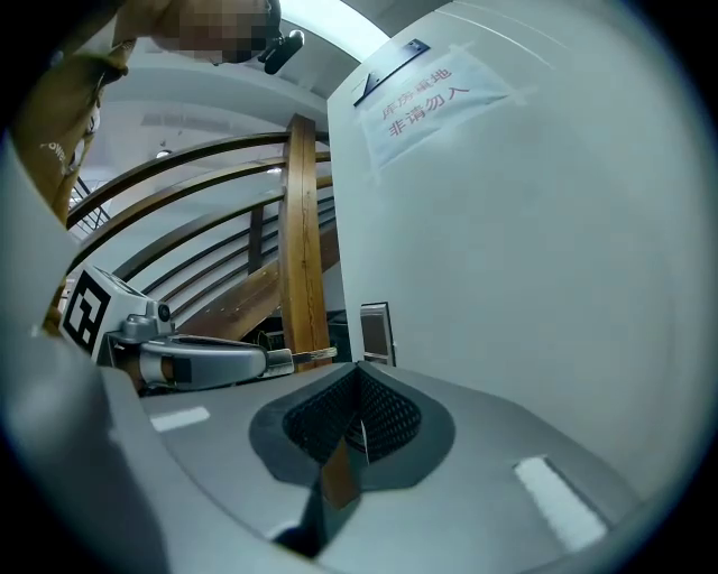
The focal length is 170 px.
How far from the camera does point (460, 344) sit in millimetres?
219

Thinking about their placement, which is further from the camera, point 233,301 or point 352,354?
point 233,301

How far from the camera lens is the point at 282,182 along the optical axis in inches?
28.84

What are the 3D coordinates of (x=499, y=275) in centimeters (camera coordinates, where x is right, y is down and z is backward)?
(18.1, -1.1, -18.2)

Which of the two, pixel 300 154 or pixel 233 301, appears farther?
pixel 300 154

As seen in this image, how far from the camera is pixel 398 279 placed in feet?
0.987

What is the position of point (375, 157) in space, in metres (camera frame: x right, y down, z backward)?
(0.036, -0.287, -0.331)

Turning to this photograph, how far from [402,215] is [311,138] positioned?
97.5 centimetres

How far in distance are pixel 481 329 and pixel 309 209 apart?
79.0 centimetres

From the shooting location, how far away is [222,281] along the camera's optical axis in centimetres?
157.2

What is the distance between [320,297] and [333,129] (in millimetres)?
643

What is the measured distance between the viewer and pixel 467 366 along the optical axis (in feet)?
0.686

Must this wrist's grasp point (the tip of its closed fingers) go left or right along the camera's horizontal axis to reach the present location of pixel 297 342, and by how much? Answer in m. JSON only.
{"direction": "left", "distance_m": 0.229}

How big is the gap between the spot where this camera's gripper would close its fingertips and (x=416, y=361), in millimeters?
213

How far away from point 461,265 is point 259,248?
2.115 metres

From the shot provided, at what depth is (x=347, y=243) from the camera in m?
0.407

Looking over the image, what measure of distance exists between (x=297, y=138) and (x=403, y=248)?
0.980 meters

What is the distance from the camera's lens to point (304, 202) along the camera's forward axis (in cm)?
72.7

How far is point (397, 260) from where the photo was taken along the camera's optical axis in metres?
0.301

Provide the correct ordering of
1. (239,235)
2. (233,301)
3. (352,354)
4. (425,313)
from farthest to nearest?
1. (239,235)
2. (233,301)
3. (352,354)
4. (425,313)

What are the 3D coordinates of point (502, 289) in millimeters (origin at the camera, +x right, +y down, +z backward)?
(183, 7, -180)

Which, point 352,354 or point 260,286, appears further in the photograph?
point 260,286

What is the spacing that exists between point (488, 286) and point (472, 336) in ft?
0.241

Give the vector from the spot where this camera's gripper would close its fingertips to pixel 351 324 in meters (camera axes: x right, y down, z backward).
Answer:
(-0.011, 0.043, -0.290)

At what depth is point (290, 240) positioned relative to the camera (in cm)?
66.0

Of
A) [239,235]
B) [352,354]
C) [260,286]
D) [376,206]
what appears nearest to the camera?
[376,206]

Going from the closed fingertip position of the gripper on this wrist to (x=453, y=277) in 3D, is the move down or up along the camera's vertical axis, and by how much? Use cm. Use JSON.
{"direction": "up", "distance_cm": 6.3}
